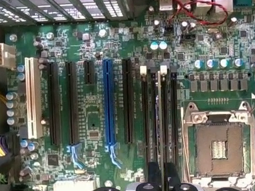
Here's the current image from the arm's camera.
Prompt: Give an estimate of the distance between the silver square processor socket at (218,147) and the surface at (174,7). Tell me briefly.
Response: approx 0.155 m

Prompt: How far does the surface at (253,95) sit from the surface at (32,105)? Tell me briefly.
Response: Around 0.235 m.

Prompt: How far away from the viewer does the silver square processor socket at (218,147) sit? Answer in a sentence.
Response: I'd estimate 0.248 m.

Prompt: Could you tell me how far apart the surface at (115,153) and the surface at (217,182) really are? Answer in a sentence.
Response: That's roughly 0.114 m.

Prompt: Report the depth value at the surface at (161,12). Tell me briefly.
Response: About 0.248 m from the camera.

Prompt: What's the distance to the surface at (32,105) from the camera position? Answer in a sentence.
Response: I'd say 0.257 m.

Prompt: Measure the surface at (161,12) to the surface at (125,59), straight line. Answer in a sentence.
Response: It comes to 0.061 m.

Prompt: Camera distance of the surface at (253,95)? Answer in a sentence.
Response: I'd estimate 0.245 m.

